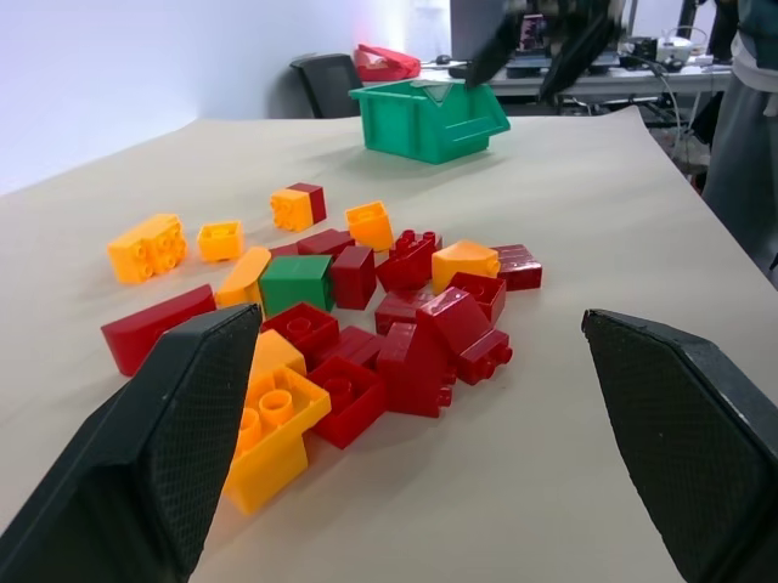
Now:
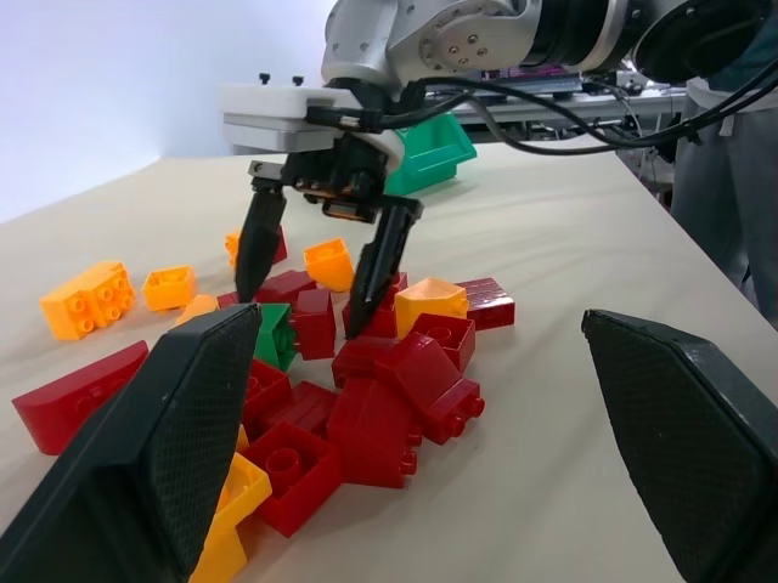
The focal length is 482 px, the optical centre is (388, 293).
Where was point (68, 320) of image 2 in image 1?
[132, 264]
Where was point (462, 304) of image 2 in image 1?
[494, 266]
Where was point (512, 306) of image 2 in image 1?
[539, 271]
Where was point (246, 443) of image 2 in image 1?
[305, 372]
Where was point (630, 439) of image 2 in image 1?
on the gripper
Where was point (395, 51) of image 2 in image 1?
moved
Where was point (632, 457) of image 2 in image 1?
on the gripper
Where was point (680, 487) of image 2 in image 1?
on the gripper
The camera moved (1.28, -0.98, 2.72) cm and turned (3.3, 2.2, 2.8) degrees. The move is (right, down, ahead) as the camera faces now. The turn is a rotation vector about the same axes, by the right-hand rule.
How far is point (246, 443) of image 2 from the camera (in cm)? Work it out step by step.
Same point in image 1: (305, 372)
Lens distortion: small
Without the rotation = (305, 372) rotated by (-3.3, -2.2, -2.8) degrees = (289, 406)
Disparity in x = 289 - 246 = 43 px
Pixels from centre = 289 - 388 = -99 px
Depth = (focal length * move right - pixels from centre * move ahead) / disparity = (482 * 1.28 - (-99) * 2.72) / 43 = (616.96 - (-269.28)) / 43 = 886.24 / 43 = 20.6 cm
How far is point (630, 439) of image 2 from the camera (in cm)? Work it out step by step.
Same point in image 1: it moves with the camera, so can't triangulate
Estimated depth ~ 8.5 cm
